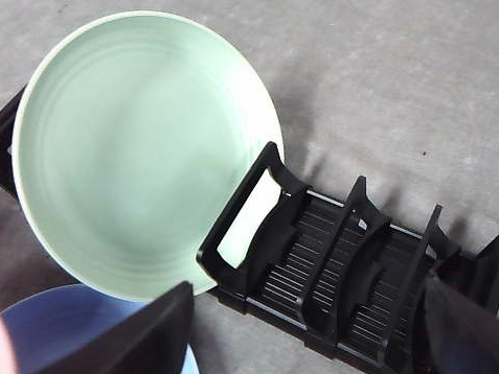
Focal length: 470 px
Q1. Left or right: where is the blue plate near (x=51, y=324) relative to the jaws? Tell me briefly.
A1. Confirmed: left.

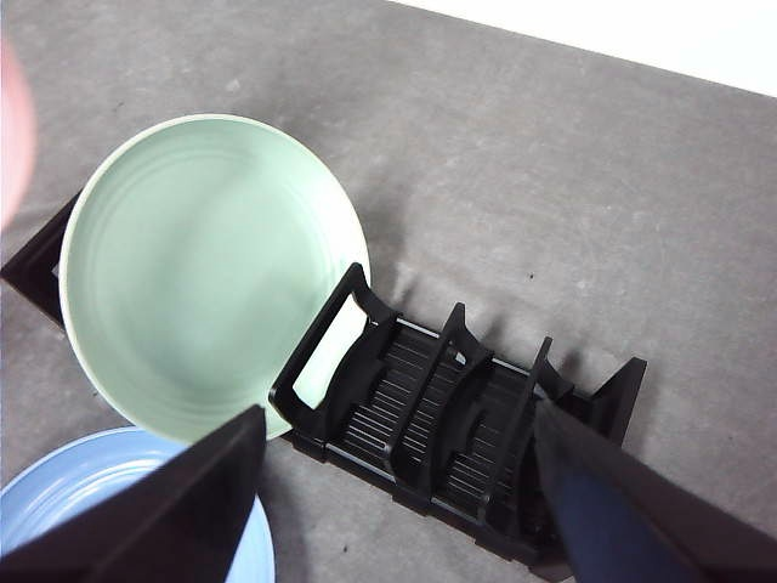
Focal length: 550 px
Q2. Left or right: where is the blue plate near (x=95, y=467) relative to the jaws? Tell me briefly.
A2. Confirmed: left.

